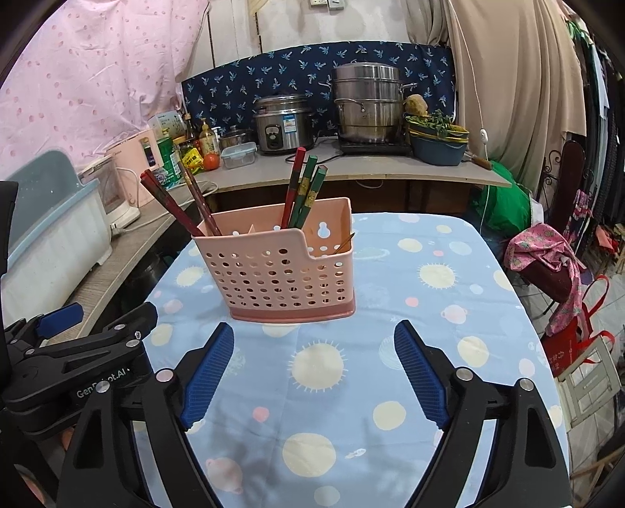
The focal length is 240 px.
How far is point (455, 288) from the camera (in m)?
0.328
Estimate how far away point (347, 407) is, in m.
0.225
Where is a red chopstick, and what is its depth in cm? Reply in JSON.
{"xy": [293, 182], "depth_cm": 20.6}
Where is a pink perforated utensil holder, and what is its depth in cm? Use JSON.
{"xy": [270, 276], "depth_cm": 27.8}
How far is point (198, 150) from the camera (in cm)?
99.5
